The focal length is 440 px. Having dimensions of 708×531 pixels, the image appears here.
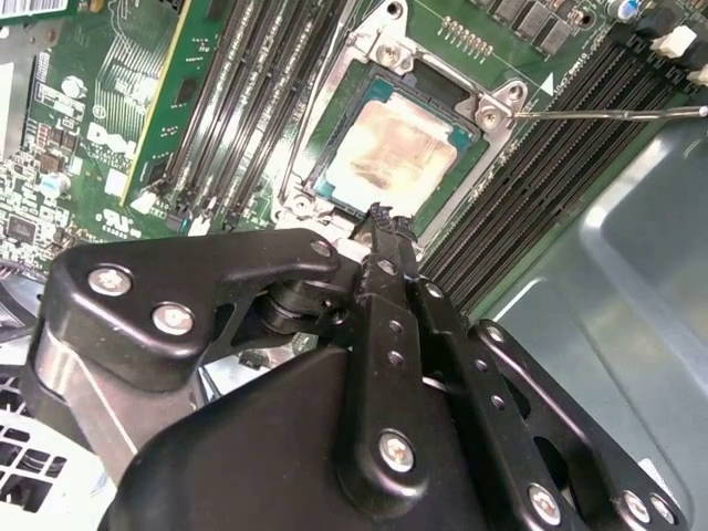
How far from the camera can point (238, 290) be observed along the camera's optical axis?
9.0 cm

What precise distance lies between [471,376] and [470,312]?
14.4cm

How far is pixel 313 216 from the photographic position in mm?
194

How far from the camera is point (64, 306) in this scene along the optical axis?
63mm

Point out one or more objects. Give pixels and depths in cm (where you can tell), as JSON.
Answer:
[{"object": "thin wire locking lever", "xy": [608, 112]}, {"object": "cpu", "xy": [398, 155], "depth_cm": 17.5}]

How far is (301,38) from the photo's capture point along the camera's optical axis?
157mm

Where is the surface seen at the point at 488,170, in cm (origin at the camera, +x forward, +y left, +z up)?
(18.8, -5.8, 4.0)

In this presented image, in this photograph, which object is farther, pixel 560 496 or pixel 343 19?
pixel 343 19

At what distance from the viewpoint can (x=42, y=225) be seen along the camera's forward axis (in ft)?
0.658

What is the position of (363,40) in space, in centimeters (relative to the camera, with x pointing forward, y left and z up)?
(15.7, -0.4, 8.0)

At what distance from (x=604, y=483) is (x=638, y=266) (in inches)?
4.37

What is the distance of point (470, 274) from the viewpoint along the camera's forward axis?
215mm

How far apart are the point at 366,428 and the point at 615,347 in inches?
5.32

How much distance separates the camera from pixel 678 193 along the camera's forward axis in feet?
0.545

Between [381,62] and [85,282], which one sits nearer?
[85,282]

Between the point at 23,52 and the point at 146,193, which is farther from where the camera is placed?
the point at 146,193

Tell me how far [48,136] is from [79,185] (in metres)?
0.022

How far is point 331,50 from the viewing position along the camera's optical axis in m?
0.159
